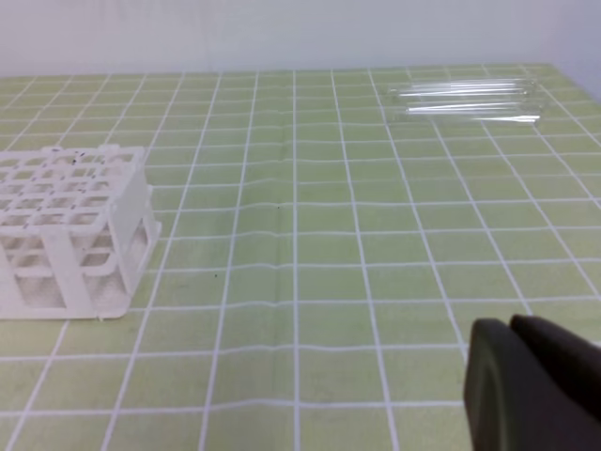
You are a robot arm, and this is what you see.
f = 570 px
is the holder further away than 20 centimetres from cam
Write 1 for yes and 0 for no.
1
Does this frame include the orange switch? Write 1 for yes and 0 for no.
0
